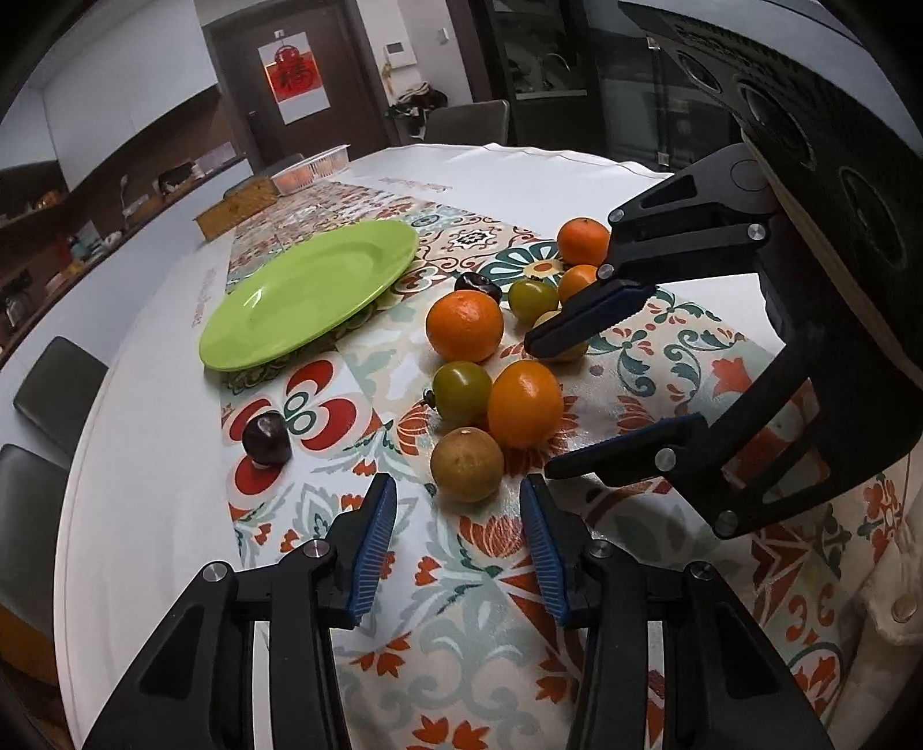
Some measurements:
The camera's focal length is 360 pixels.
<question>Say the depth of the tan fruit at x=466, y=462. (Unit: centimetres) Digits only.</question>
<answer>12.2</answer>
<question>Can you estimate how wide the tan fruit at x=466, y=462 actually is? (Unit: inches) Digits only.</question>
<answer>1.0</answer>
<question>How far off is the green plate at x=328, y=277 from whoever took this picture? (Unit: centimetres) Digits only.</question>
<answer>29.9</answer>
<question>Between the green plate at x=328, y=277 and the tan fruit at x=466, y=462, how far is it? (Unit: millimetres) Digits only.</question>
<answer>252</answer>
